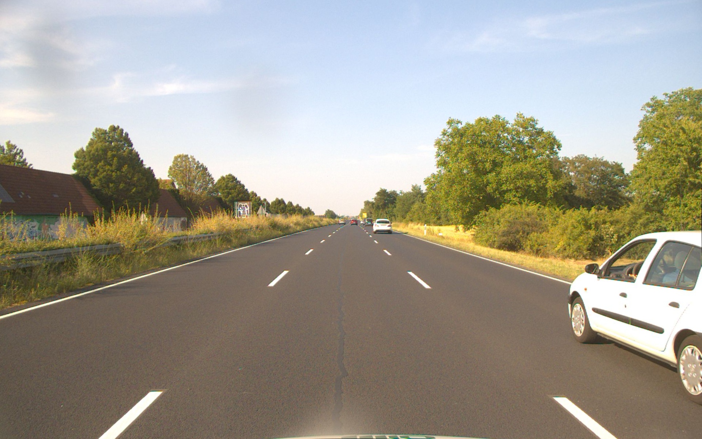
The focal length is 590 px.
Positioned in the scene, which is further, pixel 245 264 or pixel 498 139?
pixel 498 139

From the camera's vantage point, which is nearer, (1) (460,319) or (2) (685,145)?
(1) (460,319)

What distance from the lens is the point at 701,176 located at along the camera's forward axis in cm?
2686

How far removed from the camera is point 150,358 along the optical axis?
20.9 ft

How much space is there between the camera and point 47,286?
38.9 feet

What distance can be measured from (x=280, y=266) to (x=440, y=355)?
39.5ft

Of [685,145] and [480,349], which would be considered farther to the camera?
[685,145]

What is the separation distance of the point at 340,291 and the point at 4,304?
598cm

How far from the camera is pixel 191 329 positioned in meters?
8.01

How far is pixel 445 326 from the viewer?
8355mm

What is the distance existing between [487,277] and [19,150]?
2586 inches

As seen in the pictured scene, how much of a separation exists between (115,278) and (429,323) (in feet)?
29.8

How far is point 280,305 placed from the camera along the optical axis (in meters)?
10.2

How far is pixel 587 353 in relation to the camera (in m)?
6.75

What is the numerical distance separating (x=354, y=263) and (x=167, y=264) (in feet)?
19.5

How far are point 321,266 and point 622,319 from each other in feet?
41.2

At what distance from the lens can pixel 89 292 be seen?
38.9 feet

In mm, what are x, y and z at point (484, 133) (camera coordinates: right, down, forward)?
(9204, -5676, 42639)

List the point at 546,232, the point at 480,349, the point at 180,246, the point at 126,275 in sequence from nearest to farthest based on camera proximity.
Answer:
1. the point at 480,349
2. the point at 126,275
3. the point at 180,246
4. the point at 546,232

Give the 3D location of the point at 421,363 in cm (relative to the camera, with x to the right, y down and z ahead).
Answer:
(67, 146, 615)

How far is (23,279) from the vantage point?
12.1 metres

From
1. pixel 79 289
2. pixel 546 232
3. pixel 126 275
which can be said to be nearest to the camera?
pixel 79 289

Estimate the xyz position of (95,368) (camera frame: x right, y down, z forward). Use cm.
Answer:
(-262, 146, 592)
